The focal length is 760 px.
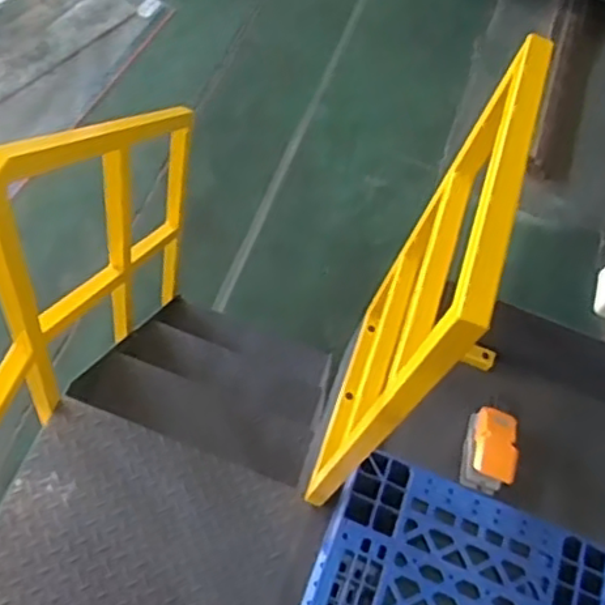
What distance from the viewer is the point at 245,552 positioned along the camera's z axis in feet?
5.635

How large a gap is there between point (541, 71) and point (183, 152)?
3.856ft

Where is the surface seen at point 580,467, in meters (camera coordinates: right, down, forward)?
(0.748, 0.443, 2.066)

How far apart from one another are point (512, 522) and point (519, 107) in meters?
0.998

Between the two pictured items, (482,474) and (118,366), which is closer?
(482,474)

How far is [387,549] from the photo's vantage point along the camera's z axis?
64.20 inches

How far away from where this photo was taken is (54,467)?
172.2 cm

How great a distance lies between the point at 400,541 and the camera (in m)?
1.644

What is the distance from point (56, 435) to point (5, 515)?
0.204 meters

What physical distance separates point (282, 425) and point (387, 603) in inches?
31.60

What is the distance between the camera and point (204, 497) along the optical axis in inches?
69.15

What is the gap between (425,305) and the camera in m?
1.421

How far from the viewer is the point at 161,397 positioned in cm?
212.1

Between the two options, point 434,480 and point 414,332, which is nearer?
point 414,332

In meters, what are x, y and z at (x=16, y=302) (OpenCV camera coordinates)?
(-0.500, 0.000, 1.315)

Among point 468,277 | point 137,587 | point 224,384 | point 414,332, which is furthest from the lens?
point 224,384

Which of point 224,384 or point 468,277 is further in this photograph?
point 224,384

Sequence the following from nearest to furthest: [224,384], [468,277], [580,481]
[468,277], [580,481], [224,384]

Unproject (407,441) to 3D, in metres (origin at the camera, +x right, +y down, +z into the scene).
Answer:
(0.257, 0.341, 1.877)

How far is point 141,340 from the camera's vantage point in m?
2.350

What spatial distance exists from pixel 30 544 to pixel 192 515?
14.02 inches

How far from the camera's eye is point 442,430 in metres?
1.921

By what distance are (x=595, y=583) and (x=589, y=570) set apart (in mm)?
29
